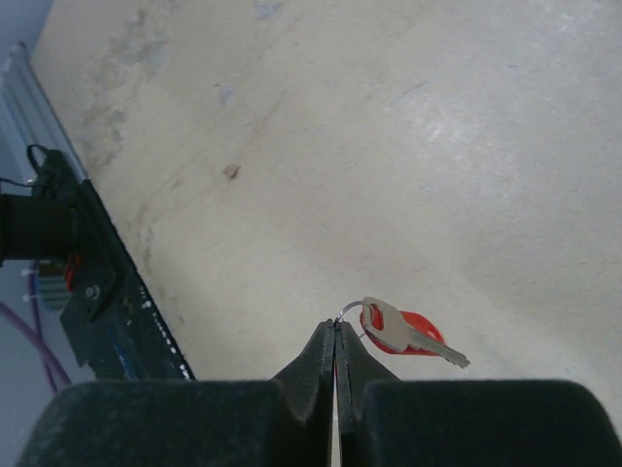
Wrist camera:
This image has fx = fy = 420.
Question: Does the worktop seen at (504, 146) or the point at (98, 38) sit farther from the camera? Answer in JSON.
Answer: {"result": "point at (98, 38)"}

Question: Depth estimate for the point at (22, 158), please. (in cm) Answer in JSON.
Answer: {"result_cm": 54.7}

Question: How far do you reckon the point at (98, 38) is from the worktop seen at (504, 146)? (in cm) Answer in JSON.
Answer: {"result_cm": 44.1}

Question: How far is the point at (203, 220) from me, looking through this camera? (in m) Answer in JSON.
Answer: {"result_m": 0.349}

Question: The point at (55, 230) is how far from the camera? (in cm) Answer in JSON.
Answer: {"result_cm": 42.4}

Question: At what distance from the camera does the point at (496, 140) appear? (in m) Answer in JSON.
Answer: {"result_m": 0.215}

